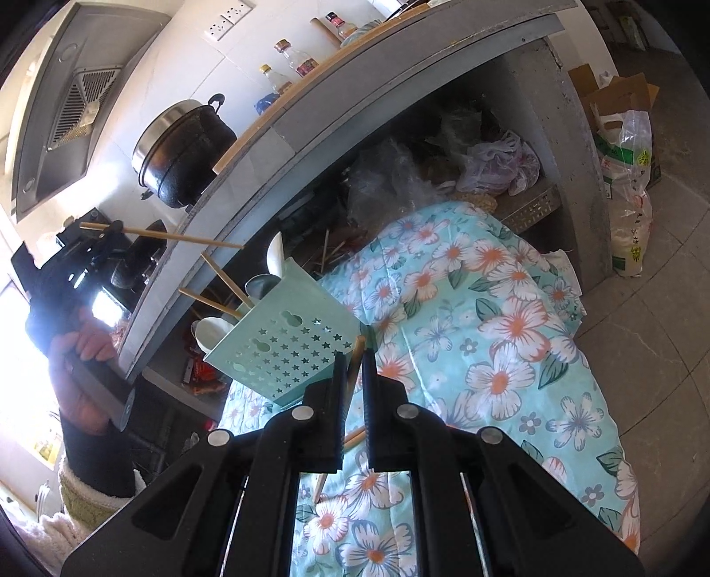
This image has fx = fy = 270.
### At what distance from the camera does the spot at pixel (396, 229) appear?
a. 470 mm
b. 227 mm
a

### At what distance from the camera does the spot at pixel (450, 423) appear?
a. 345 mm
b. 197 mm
b

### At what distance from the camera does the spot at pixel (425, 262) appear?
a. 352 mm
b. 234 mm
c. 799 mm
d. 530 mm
a

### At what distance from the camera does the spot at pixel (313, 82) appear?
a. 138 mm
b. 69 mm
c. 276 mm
c

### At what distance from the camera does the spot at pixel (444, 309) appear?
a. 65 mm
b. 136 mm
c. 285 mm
c

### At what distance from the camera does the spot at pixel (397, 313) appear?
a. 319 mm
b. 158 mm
a

